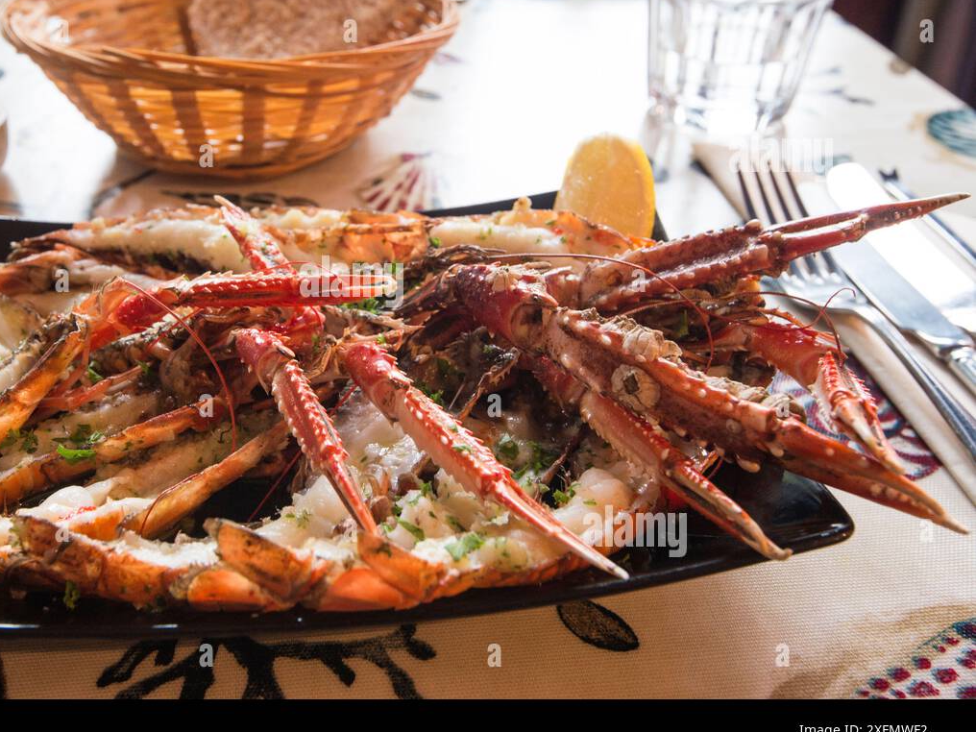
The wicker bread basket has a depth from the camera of 22.1 in.
